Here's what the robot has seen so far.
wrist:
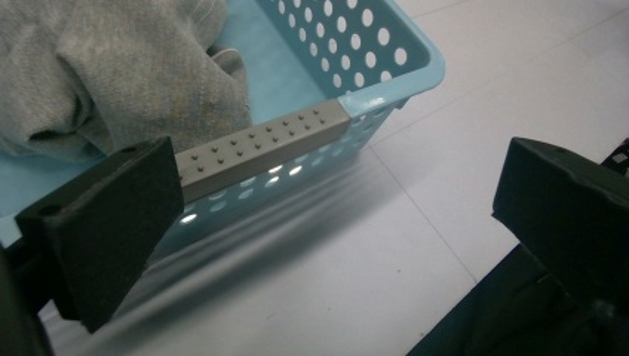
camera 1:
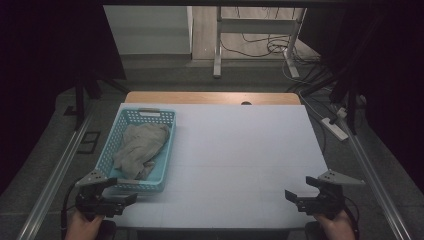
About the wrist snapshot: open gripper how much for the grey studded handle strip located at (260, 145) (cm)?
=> Around 1.5 cm, I'd say.
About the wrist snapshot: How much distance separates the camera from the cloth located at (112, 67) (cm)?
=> About 12.2 cm.
